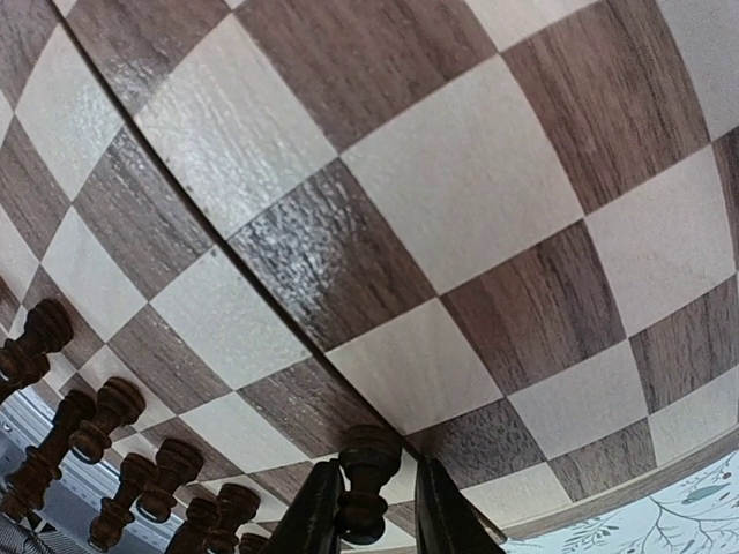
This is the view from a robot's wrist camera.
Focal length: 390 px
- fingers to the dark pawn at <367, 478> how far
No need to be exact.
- roughly 10 mm
